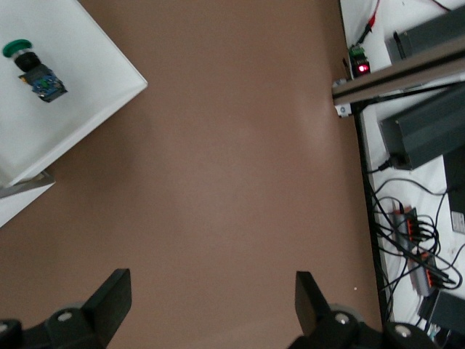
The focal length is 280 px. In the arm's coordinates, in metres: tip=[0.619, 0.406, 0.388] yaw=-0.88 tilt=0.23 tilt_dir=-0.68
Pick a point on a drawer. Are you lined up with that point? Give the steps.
Drawer: at (94, 94)
Spot straight below the gripper: (181, 193)
Error right in the picture: about -0.131 m
Error up in the picture: about 0.167 m
Picture right, in the arm's axes = (cos(yaw), sin(yaw)) = (cos(-0.88), sin(-0.88)) = (0.637, -0.771)
Picture up, in the arm's axes = (-sin(yaw), cos(yaw)) = (0.771, 0.637)
Move = error right * picture right + error up * picture up = -0.131 * (0.637, -0.771) + 0.167 * (0.771, 0.637) = (0.045, 0.207) m
Target = tip + move = (0.619, 0.406) + (0.045, 0.207) = (0.664, 0.613) m
Distance to move = sqrt(0.045^2 + 0.207^2) = 0.212 m
Lined up (within 0.02 m)? 0.212 >= 0.02, so no
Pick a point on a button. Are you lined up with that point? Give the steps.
Button: at (33, 69)
Spot straight below the gripper: (181, 193)
Error right in the picture: about -0.199 m
Error up in the picture: about 0.191 m
Picture right, in the arm's axes = (cos(yaw), sin(yaw)) = (cos(-0.88), sin(-0.88)) = (0.637, -0.771)
Picture up, in the arm's axes = (-sin(yaw), cos(yaw)) = (0.771, 0.637)
Move = error right * picture right + error up * picture up = -0.199 * (0.637, -0.771) + 0.191 * (0.771, 0.637) = (0.020, 0.275) m
Target = tip + move = (0.619, 0.406) + (0.020, 0.275) = (0.639, 0.681) m
Distance to move = sqrt(0.020^2 + 0.275^2) = 0.276 m
Lined up (within 0.02 m)? 0.276 >= 0.02, so no
